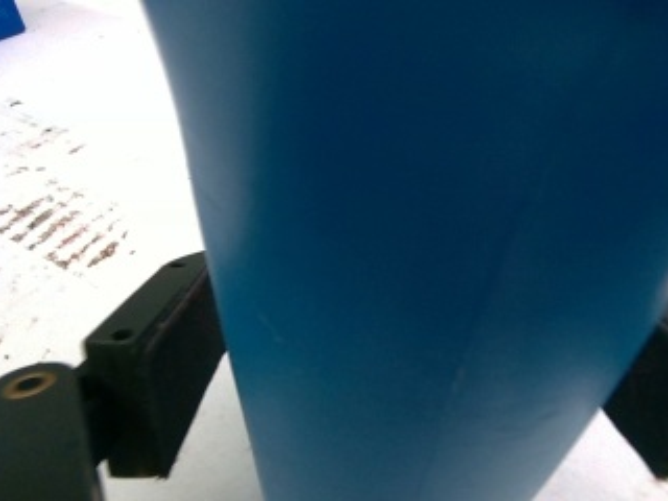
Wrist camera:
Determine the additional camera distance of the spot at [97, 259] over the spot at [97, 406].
0.141 metres.
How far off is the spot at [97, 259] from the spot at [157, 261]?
0.027 metres.
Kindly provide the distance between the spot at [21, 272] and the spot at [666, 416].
0.231 metres.
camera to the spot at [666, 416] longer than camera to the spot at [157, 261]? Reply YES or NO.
NO.
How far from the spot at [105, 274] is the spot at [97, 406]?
0.151 metres.
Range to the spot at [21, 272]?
0.201 metres.
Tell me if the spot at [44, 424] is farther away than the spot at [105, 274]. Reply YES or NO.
NO.
